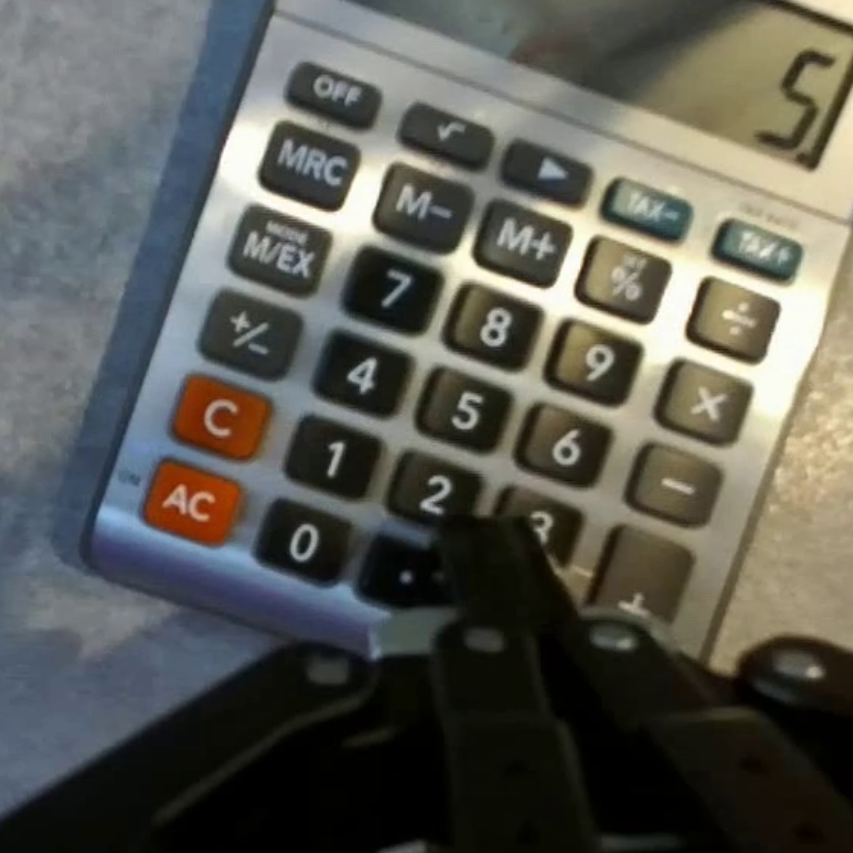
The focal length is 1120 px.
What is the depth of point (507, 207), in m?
0.178
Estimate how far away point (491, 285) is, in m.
0.180
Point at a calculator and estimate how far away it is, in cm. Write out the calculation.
Position in the image: (573, 110)
Edge pixels: (226, 132), (817, 343)
Size in the image = sqrt((817 - 226)^2 + (343 - 132)^2) = 628 px
Real size: about 10.1 cm
Depth = focal length * real size / size in the image = 1120 * 10.1 / 628 = 18.0 cm
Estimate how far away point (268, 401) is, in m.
0.178
